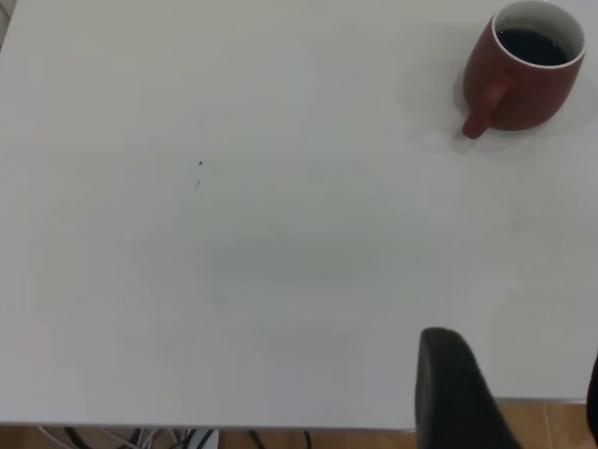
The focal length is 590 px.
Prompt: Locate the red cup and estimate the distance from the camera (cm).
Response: (520, 82), 49.6 cm

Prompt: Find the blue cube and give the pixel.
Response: Not in the image.

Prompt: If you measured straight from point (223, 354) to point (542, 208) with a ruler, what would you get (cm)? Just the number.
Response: 30.6

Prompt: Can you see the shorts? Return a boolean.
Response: False

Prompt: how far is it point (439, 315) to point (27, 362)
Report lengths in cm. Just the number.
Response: 33.4

